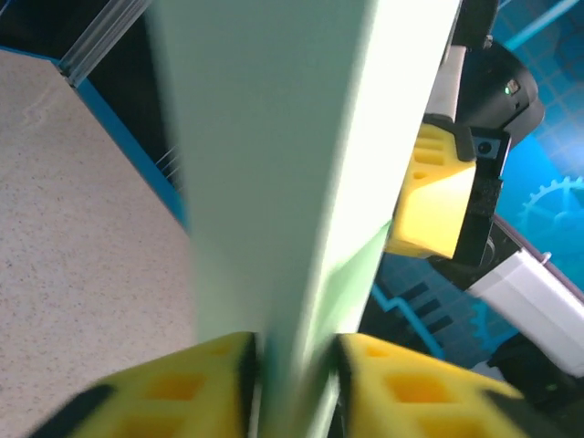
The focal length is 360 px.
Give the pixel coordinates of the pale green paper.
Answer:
[274, 137]

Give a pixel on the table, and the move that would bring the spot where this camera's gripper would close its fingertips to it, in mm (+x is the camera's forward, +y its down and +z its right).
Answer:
[82,228], offset (397, -20, -293)

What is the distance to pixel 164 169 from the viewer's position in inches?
30.22

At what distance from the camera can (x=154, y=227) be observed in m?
0.620

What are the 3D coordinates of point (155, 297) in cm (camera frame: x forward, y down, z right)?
(52.6, 11.8, -20.2)

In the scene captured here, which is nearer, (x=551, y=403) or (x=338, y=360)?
(x=338, y=360)

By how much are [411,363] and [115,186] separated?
2.053ft

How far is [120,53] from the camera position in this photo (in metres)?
0.724

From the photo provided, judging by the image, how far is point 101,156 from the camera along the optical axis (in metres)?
0.619

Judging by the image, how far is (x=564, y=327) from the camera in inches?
12.56

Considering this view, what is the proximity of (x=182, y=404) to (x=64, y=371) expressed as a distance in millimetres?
396

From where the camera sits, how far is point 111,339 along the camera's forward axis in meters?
0.427

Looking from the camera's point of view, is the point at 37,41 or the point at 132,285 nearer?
the point at 132,285

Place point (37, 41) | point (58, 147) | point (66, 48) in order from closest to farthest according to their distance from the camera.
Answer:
point (58, 147)
point (37, 41)
point (66, 48)

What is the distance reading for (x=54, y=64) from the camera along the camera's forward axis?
68.5 centimetres

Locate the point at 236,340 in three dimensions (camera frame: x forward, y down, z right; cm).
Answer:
(8.2, 2.8, -1.3)

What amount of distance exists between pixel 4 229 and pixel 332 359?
459 millimetres

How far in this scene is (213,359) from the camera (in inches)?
2.87

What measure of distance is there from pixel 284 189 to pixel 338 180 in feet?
0.047
